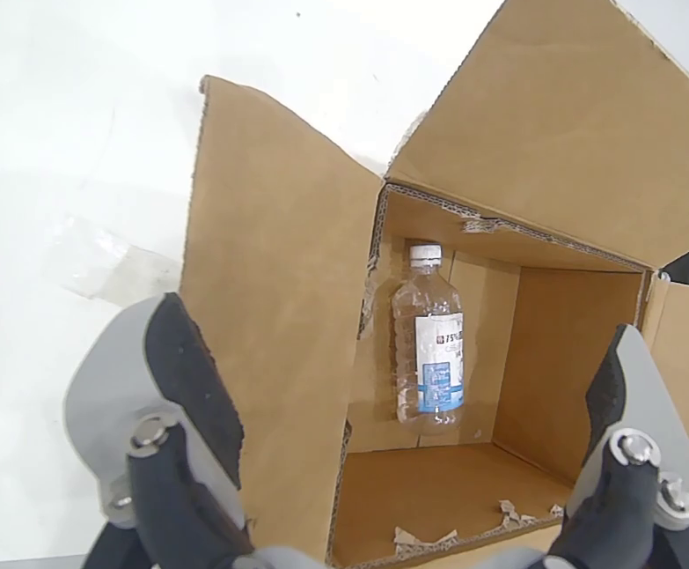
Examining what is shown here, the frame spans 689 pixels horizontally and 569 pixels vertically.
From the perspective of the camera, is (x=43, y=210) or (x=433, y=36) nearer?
(x=43, y=210)

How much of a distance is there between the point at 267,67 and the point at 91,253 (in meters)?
0.197

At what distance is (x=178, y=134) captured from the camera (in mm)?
335

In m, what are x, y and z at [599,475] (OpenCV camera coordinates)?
(0.050, 0.038, 0.074)

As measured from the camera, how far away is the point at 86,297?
1.042ft

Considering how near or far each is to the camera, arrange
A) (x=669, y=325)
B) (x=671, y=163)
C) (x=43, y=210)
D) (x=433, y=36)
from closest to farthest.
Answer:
(x=671, y=163) < (x=43, y=210) < (x=669, y=325) < (x=433, y=36)

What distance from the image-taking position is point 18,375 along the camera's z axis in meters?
0.303

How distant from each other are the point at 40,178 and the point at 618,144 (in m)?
0.370

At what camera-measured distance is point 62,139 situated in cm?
30.5

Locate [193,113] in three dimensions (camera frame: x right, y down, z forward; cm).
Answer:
(-11.4, -12.9, 33.9)

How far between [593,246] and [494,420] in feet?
0.867

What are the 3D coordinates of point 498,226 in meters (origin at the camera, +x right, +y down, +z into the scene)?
(0.106, -0.040, 0.284)

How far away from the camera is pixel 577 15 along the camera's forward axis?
0.538 feet

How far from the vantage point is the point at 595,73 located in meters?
0.189

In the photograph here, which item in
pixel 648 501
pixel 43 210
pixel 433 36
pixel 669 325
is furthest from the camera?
pixel 433 36

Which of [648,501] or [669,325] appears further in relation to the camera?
[669,325]

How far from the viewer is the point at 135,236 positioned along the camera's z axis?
1.077ft

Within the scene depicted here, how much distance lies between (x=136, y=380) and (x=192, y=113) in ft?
0.990

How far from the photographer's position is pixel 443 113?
199 millimetres

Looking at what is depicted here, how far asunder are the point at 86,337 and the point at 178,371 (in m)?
0.269

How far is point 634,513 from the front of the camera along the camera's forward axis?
2.58 inches

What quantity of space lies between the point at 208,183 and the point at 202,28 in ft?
0.822

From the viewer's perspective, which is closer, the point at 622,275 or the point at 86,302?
the point at 86,302
